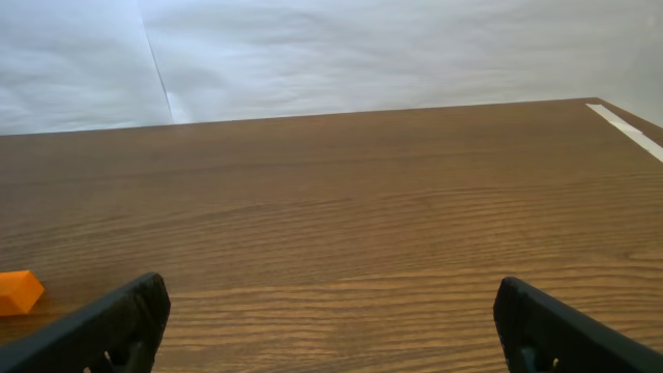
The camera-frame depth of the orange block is 0.282m.
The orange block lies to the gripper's left.
